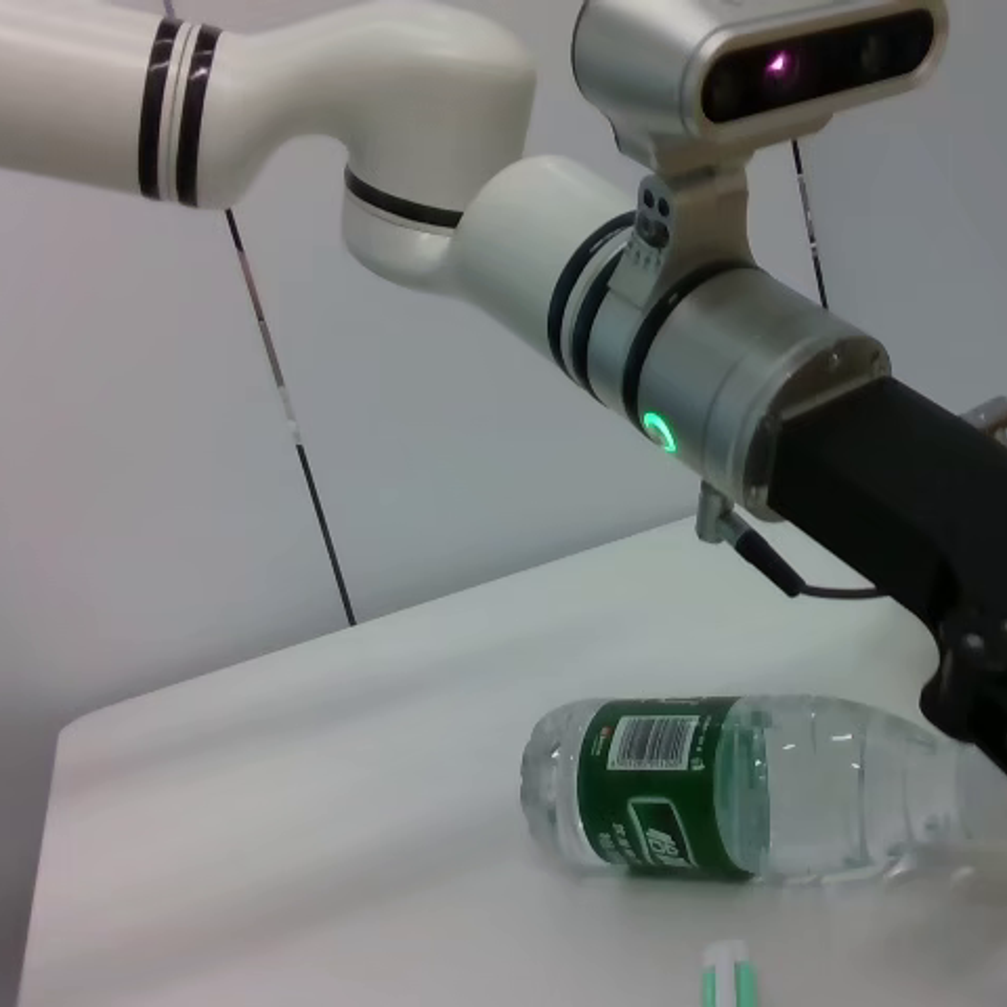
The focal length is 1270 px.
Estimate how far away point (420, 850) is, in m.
0.519
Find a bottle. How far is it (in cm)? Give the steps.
Location: (777, 787)
Edges: (777, 697), (777, 880)
Apparent size = 880 - 697 = 183 px
Physical size ≈ 6.1 cm
Depth = focal length * physical size / apparent size = 1270 * 6.1 / 183 = 42.3 cm
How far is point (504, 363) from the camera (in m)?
0.902
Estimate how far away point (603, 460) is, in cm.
94.1
